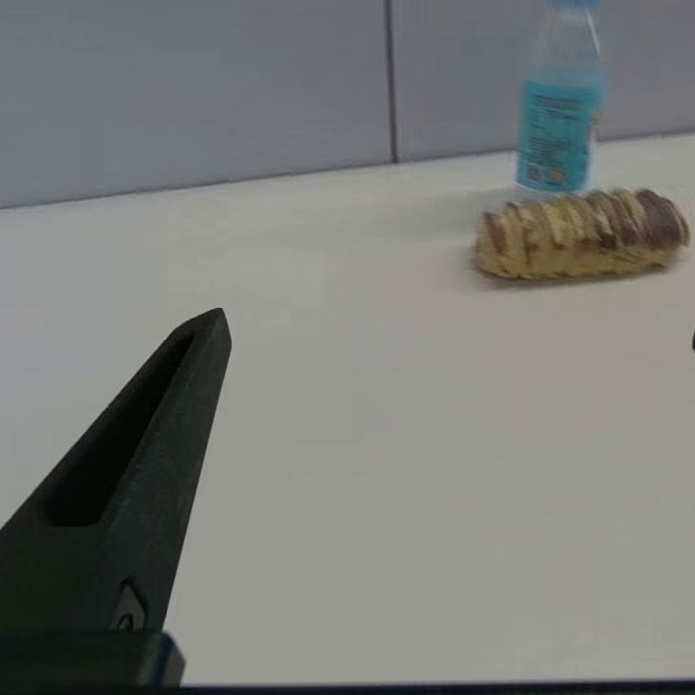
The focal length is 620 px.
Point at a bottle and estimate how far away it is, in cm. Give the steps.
Pixel: (562, 93)
Endpoints: (523, 95), (600, 102)
Apparent size = sqrt((600 - 523)^2 + (102 - 95)^2) = 77 px
True size ≈ 5.6 cm
Distance from the camera = focal length * true size / apparent size = 620 * 5.6 / 77 = 45.1 cm
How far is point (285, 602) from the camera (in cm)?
27.2
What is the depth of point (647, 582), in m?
0.276
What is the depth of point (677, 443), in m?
0.334
